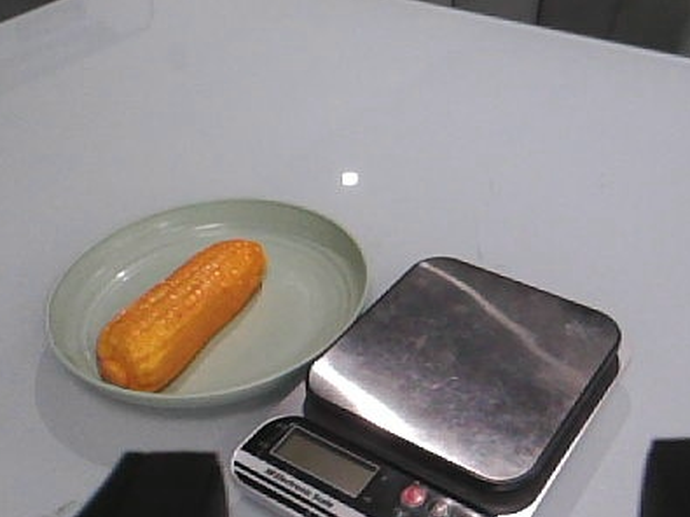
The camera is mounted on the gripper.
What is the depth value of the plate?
21.8 inches
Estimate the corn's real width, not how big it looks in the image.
1.8 inches
